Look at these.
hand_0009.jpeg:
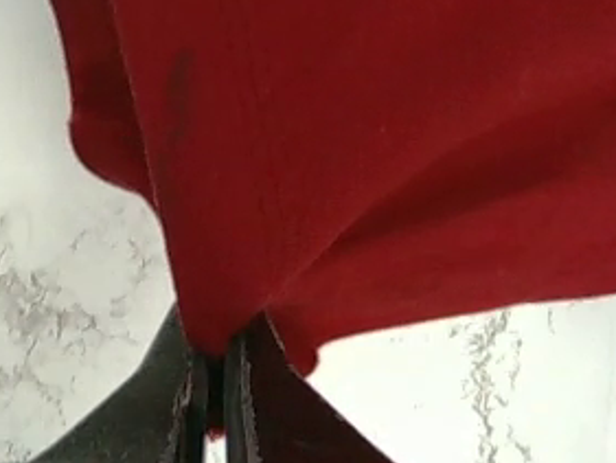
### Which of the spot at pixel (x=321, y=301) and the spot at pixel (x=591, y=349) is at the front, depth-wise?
The spot at pixel (x=321, y=301).

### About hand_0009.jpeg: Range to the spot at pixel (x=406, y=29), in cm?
23.9 centimeters.

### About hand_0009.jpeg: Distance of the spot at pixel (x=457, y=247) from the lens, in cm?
27.6 centimeters.

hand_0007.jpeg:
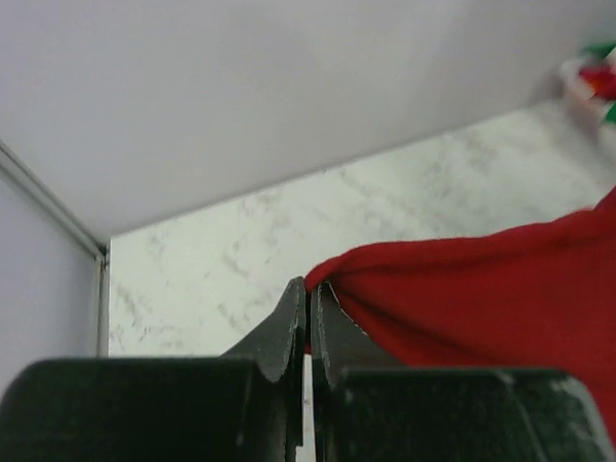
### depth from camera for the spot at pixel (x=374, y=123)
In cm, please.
77.6 centimeters.

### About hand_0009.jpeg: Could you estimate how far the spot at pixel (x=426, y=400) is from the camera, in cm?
32.2 centimeters.

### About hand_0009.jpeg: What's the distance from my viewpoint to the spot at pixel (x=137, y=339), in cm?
27.3 centimeters.

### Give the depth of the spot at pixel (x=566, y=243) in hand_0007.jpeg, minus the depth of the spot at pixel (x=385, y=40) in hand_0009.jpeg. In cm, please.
-3.9 centimeters.

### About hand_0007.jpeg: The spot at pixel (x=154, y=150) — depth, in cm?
68.9 centimeters.

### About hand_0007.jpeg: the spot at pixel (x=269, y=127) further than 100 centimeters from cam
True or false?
False.

